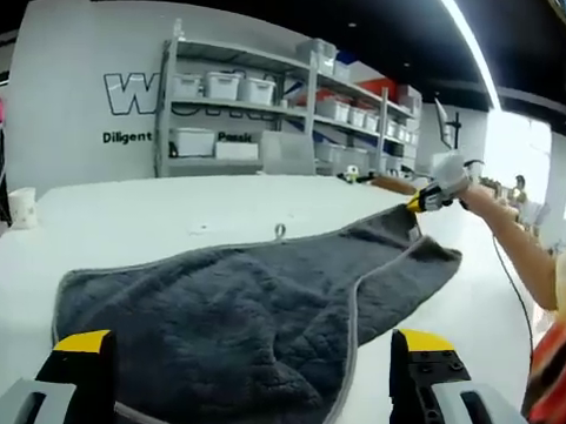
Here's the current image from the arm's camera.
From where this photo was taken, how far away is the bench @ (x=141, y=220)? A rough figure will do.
It's roughly 19 in from the lens.
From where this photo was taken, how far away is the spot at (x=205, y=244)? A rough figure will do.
It's roughly 16 in from the lens.
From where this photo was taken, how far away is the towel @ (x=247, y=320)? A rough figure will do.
It's roughly 9 in from the lens.
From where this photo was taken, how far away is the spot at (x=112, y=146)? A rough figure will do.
It's roughly 80 in from the lens.
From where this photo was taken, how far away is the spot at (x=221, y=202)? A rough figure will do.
It's roughly 27 in from the lens.
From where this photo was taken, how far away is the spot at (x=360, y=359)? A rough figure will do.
It's roughly 8 in from the lens.
